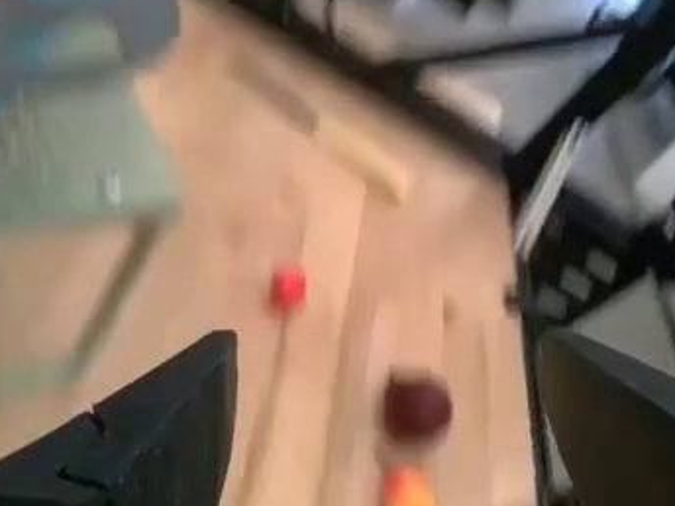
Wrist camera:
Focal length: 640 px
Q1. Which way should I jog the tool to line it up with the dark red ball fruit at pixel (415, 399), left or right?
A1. Right

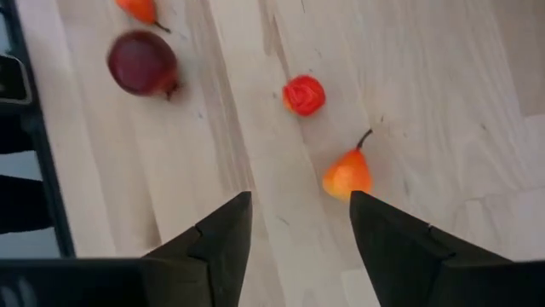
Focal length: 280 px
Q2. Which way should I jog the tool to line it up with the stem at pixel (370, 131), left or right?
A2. Right

